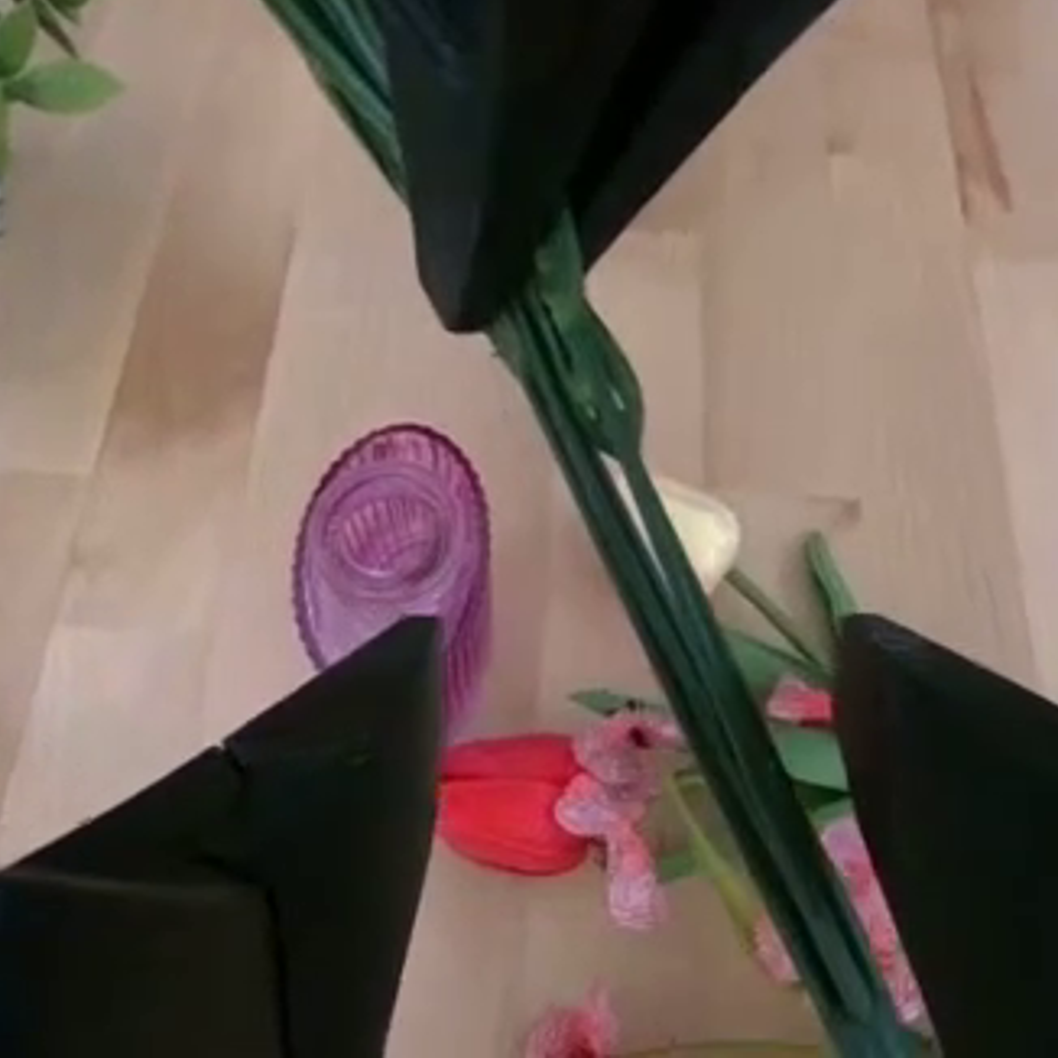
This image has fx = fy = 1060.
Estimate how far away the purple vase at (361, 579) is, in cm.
23.9
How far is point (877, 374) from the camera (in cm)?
34.7
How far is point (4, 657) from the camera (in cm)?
29.9
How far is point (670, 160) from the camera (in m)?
0.110
